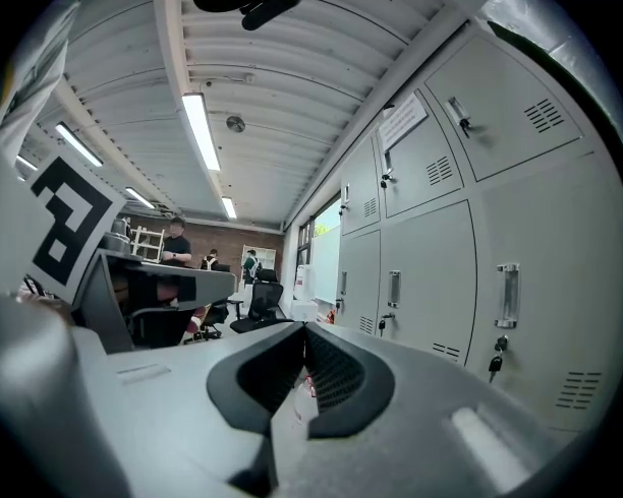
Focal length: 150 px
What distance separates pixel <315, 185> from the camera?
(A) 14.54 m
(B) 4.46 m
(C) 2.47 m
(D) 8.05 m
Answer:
C
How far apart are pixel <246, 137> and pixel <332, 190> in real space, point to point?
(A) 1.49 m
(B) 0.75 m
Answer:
A
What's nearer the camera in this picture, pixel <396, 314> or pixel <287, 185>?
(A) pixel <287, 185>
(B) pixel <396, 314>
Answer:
B
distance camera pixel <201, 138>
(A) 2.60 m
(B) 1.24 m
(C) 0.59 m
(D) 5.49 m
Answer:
B
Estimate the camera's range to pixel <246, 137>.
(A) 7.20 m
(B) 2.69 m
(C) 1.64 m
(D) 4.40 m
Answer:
C
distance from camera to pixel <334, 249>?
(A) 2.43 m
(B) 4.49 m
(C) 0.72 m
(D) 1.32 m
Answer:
A
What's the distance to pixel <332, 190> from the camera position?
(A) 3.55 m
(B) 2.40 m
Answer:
B
